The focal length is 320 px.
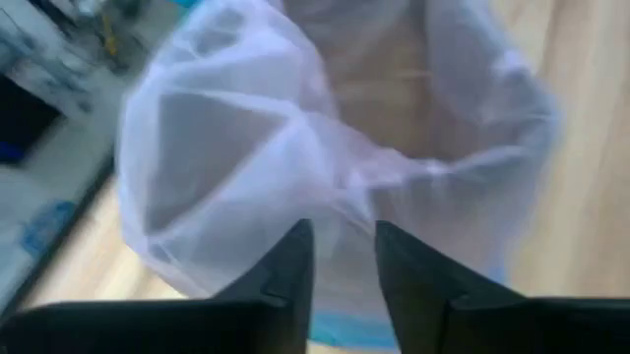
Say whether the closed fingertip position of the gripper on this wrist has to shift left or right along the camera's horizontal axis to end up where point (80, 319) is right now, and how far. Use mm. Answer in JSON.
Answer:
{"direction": "left", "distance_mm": 36}

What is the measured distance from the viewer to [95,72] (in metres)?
2.291

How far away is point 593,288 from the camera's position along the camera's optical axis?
0.917ft

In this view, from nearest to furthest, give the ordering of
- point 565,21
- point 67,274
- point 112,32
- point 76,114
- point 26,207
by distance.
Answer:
point 565,21
point 67,274
point 26,207
point 76,114
point 112,32

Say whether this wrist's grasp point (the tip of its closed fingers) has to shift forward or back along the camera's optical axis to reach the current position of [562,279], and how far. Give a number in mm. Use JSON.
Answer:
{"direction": "forward", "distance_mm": 179}

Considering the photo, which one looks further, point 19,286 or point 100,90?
point 100,90

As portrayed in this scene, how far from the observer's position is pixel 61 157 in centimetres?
195.4

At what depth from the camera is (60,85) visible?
2.234m

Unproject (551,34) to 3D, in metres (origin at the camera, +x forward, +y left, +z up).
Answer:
(0.405, -0.301, 0.187)

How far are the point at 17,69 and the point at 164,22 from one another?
3.156 feet

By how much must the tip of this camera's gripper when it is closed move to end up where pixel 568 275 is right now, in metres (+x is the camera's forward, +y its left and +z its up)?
(0.179, -0.220, -0.069)

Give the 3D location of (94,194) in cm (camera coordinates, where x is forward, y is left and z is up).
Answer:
(53.0, 37.4, -2.3)

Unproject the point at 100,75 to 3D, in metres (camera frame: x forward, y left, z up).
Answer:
(2.257, 1.554, 0.754)

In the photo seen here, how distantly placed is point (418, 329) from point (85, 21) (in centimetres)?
301.7

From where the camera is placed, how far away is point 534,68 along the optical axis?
0.392 m

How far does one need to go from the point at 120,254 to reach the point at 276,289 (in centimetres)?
49.3

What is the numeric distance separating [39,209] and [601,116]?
2.395m

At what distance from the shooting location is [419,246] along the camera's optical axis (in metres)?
0.083

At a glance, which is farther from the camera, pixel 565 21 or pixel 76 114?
pixel 76 114

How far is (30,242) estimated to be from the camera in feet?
5.554

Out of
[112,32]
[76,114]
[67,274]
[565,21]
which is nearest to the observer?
[565,21]

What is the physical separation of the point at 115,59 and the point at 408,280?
2.825 meters

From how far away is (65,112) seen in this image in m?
2.175

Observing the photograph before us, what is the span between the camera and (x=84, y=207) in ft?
1.714

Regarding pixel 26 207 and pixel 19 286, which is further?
pixel 26 207

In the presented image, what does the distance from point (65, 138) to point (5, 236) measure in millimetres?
659

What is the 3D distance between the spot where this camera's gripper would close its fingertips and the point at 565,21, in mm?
484
